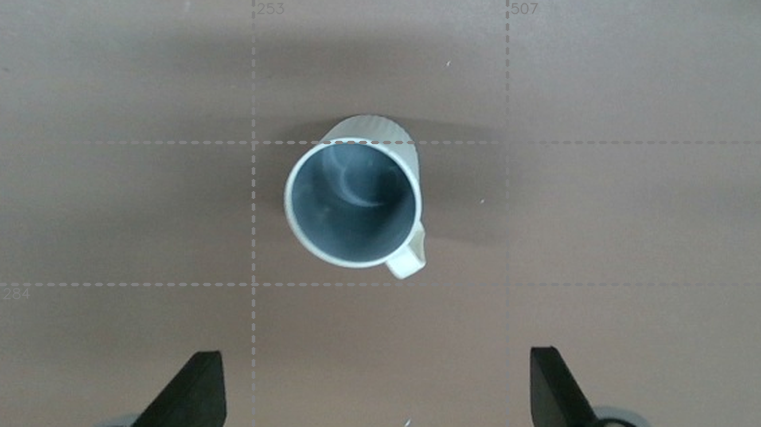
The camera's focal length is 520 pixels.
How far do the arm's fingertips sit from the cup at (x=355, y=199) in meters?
It's 0.248 m.

